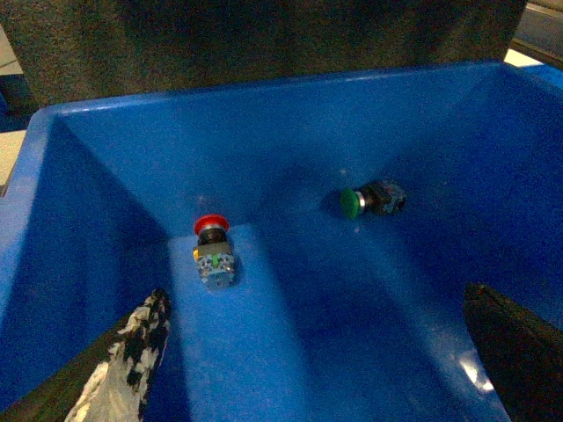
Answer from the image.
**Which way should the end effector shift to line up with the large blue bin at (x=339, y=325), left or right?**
From what I can see, right.

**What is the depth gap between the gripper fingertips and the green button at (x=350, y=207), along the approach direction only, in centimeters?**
It's 29.2 centimeters.

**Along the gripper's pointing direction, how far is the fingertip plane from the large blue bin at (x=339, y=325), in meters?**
0.162 meters from the fingertips.

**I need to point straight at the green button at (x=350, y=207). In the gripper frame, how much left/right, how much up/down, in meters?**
To center the green button at (x=350, y=207) on the tool axis, the gripper moves 0.065 meters right and 0.132 meters down.

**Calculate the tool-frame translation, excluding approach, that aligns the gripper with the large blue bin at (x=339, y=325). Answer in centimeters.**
It's 3.9 centimeters right and 18.9 centimeters down in the gripper's frame.

